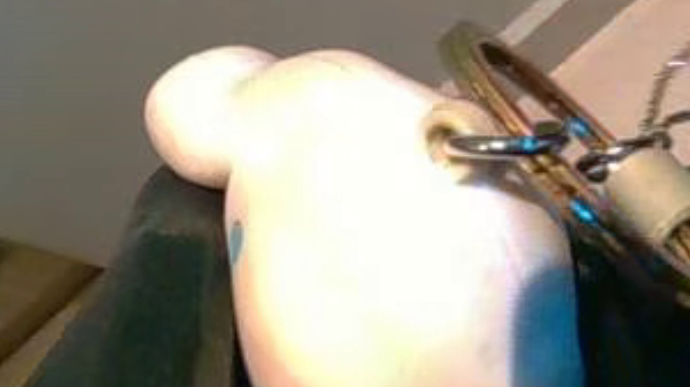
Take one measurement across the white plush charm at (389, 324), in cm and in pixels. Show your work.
Actual size ≈ 2.5 cm
Edge pixels: (252, 381), (569, 252)
Size in the image = √((569 - 252)² + (381 - 252)²) = 342 px
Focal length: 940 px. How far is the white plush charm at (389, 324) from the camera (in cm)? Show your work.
Depth = focal length · actual size / size in the image = 940 · 2.5 / 342 = 6.9 cm
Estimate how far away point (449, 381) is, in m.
0.062
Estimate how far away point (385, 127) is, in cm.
7.0
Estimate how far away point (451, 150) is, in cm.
6.9
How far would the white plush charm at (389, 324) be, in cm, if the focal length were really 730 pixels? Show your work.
Depth = focal length · actual size / size in the image = 730 · 2.5 / 342 = 5.3 cm
